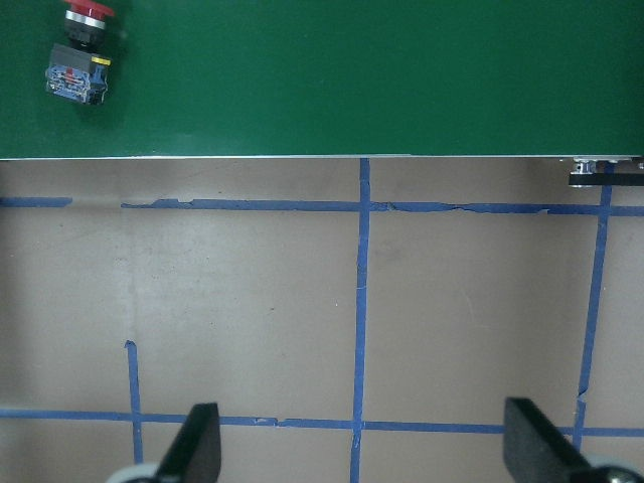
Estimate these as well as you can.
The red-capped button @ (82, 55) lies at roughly 36.8 cm from the camera.
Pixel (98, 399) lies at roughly 52.0 cm from the camera.
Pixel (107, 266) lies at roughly 49.4 cm from the camera.
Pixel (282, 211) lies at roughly 47.8 cm from the camera.
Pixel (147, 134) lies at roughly 39.6 cm from the camera.
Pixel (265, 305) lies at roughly 49.5 cm from the camera.
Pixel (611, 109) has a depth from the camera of 38.0 cm.
